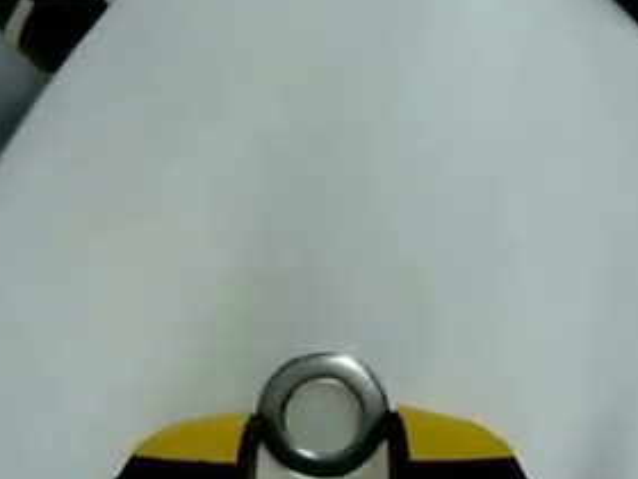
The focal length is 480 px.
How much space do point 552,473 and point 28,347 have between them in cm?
17.3

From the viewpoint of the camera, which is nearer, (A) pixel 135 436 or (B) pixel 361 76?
(A) pixel 135 436

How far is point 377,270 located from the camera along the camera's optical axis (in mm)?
152

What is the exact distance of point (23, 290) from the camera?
0.484 ft

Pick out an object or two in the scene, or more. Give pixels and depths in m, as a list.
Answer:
- washer (322, 370): 0.132 m

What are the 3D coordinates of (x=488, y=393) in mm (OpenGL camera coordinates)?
(51, -47, -135)

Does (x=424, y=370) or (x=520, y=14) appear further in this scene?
(x=520, y=14)

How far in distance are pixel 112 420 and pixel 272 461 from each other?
5.0cm

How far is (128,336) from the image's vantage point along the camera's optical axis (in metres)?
0.143

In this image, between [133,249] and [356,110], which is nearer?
[133,249]

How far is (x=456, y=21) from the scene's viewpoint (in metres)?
0.201

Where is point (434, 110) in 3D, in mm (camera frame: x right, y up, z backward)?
(45, 49, -178)

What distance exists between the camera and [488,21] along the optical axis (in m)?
0.202

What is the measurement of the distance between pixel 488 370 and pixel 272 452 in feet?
0.224

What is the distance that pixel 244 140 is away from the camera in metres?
0.172

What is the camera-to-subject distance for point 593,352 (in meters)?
0.139

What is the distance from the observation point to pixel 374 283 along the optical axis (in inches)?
5.91

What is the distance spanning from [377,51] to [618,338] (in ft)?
0.483
